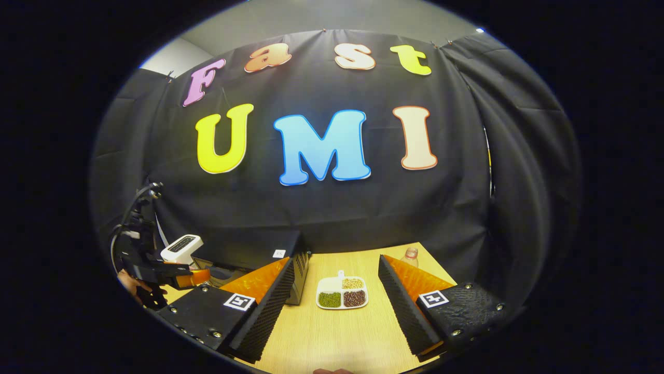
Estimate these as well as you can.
Given 30 cm, is the food plate nearer the camera than that? (Y/N)
Answer 'None' if you can't see it. -> N
